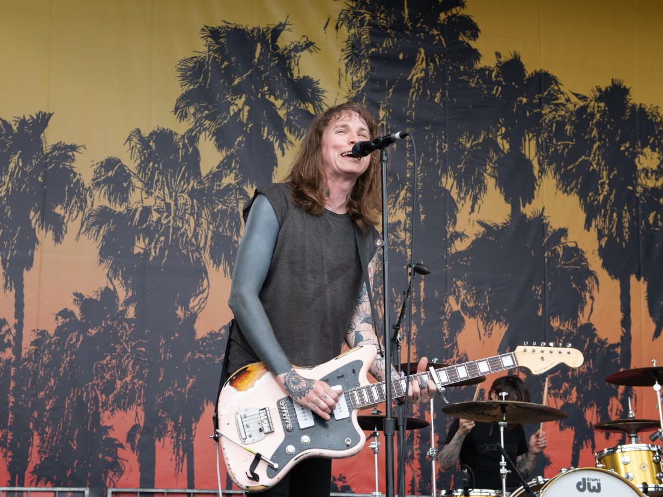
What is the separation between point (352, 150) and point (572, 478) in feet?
8.91

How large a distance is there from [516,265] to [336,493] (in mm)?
2289

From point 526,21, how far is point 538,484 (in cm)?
389

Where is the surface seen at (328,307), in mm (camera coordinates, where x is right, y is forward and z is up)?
(-11, 2893, -229)

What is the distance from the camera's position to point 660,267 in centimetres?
626

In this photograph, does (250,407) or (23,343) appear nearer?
(250,407)

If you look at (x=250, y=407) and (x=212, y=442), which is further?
(x=212, y=442)

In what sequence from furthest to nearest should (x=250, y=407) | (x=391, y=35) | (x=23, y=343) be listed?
(x=391, y=35) > (x=23, y=343) > (x=250, y=407)

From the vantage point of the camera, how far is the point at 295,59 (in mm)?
5871

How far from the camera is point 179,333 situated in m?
5.34

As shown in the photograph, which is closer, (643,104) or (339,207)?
(339,207)

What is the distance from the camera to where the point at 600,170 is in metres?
6.36

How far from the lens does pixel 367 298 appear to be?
3173 millimetres

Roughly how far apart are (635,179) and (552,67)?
3.88ft

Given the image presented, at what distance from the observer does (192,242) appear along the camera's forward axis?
5.50m

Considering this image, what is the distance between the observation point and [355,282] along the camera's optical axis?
3053 mm

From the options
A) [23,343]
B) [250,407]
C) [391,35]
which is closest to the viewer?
[250,407]

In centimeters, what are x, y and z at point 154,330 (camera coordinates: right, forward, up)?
(-126, 530, -58)

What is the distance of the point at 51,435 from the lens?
498cm

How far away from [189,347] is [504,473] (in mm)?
2303

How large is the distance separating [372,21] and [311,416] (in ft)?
13.7

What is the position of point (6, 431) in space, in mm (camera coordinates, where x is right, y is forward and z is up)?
(-2165, 4942, -1221)

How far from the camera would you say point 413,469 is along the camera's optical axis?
5.55 m
